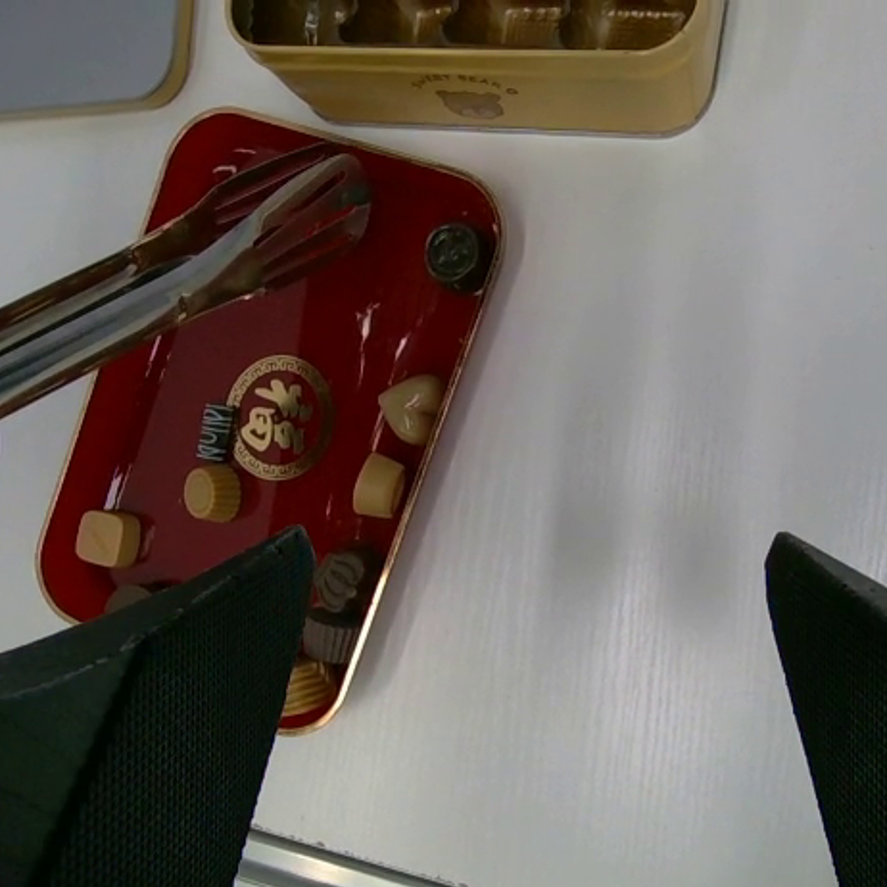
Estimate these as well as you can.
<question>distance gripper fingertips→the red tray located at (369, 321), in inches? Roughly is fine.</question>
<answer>8</answer>
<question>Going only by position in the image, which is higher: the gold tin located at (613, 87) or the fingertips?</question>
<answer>the gold tin located at (613, 87)</answer>
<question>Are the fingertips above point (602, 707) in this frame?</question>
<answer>yes</answer>
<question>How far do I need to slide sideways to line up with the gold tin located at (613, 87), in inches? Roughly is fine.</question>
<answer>1 right</answer>
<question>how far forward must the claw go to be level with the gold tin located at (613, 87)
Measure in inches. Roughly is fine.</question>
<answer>7</answer>
